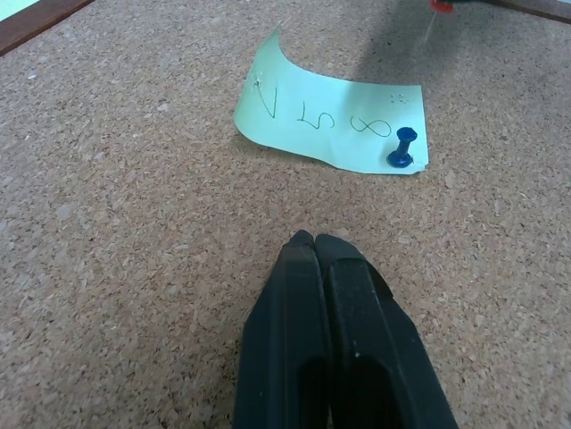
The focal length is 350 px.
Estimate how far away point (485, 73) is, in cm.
16.4
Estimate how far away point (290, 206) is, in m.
0.116
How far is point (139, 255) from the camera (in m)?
0.104
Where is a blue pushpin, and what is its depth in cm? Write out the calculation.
Pixel: (401, 152)
Endpoints: (396, 167), (411, 128)
Size in the image = √((411 - 396)² + (167 - 128)²) = 42 px
Actual size ≈ 1.5 cm
Depth = focal length · actual size / size in the image = 350 · 1.5 / 42 = 12.5 cm
